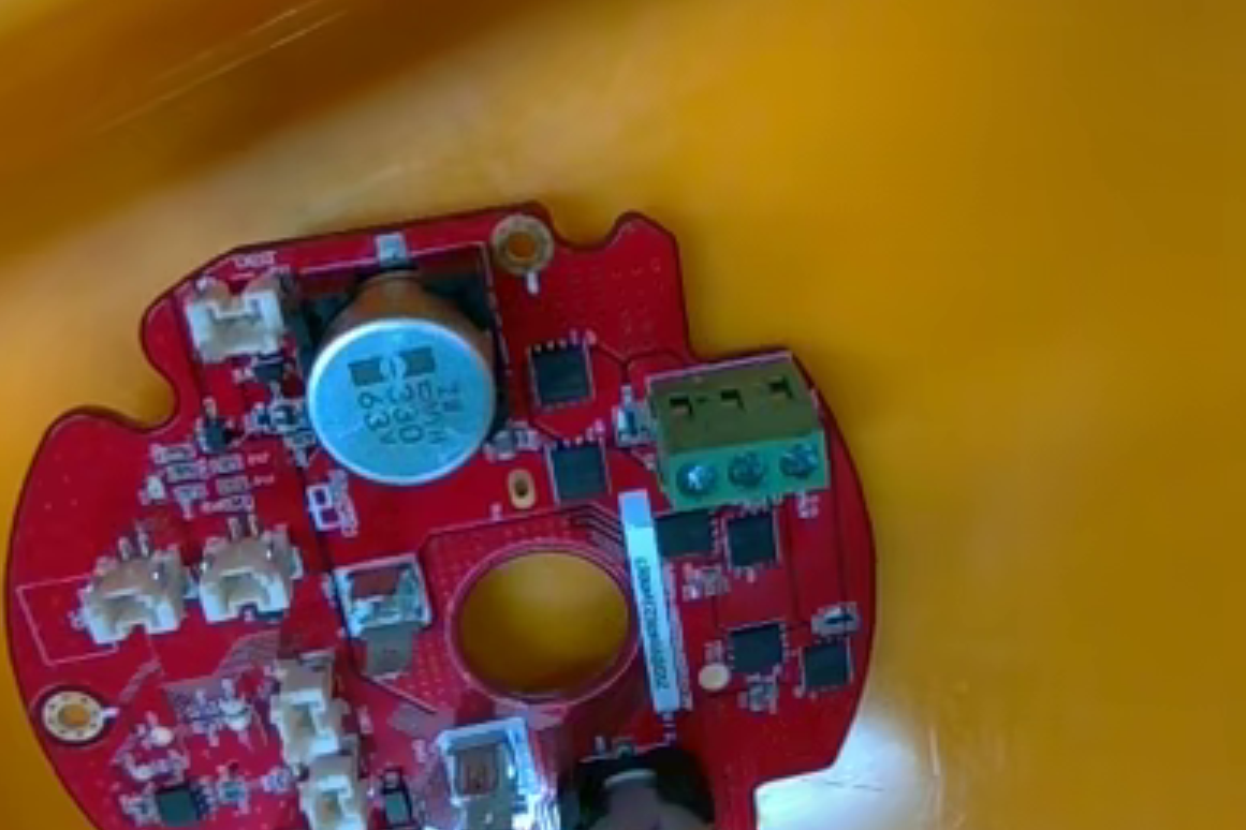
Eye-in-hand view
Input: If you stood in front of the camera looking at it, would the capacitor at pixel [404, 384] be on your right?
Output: Yes
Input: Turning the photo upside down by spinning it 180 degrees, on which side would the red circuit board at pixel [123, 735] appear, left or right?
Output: Right
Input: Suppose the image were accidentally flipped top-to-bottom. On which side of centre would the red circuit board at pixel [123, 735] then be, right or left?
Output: Left
